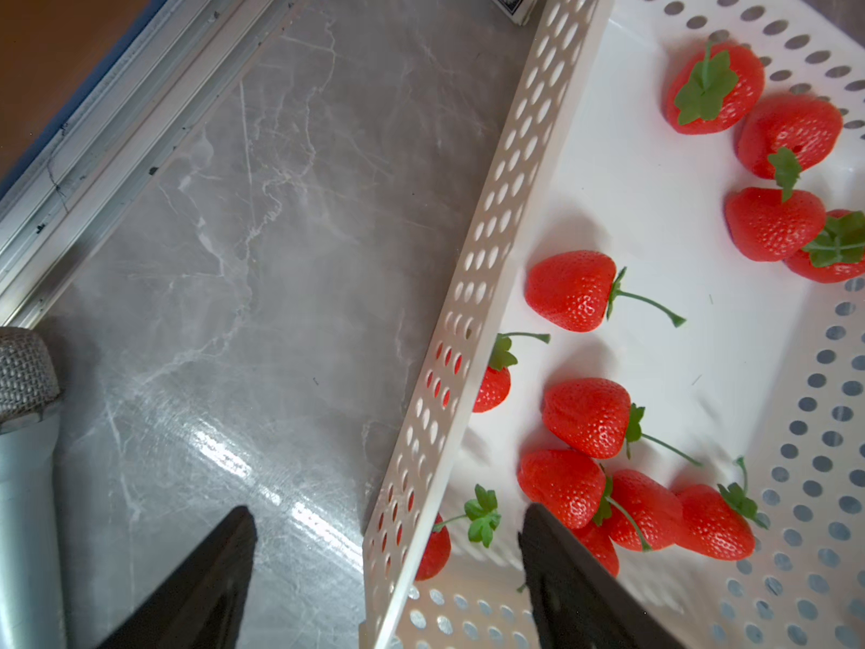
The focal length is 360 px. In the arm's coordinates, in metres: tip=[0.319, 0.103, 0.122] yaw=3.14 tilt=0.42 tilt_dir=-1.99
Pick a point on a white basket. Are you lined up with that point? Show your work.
White basket: at (782, 379)
Where the gripper would land: (358, 397)
Error right in the picture ≈ 0.296 m
Error up in the picture ≈ -0.004 m
Picture right, in the arm's axes = (cos(yaw), sin(yaw)) = (cos(3.14), sin(3.14)) = (-1.000, 0.002)
Picture up, in the arm's axes = (-sin(yaw), cos(yaw)) = (-0.002, -1.000)
Move = error right * picture right + error up * picture up = 0.296 * (-1.000, 0.002) + (-0.004) * (-0.002, -1.000) = (-0.296, 0.005) m
New position = tip + move = (0.319, 0.103) + (-0.296, 0.005) = (0.023, 0.108) m
Distance to move = sqrt((-0.296)^2 + 0.005^2) = 0.296 m
Lined up (within 0.02 m)? 0.296 >= 0.02, so no
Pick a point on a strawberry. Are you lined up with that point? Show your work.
Strawberry: at (713, 93)
Where the gripper would land: (358, 397)
Error right in the picture ≈ 0.184 m
Error up in the picture ≈ 0.151 m
Picture right, in the arm's axes = (cos(yaw), sin(yaw)) = (cos(3.14), sin(3.14)) = (-1.000, 0.002)
Picture up, in the arm's axes = (-sin(yaw), cos(yaw)) = (-0.002, -1.000)
Move = error right * picture right + error up * picture up = 0.184 * (-1.000, 0.002) + 0.151 * (-0.002, -1.000) = (-0.184, -0.151) m
New position = tip + move = (0.319, 0.103) + (-0.184, -0.151) = (0.135, -0.048) m
Distance to move = sqrt((-0.184)^2 + (-0.151)^2) = 0.238 m
Lined up (within 0.02 m)? 0.238 >= 0.02, so no
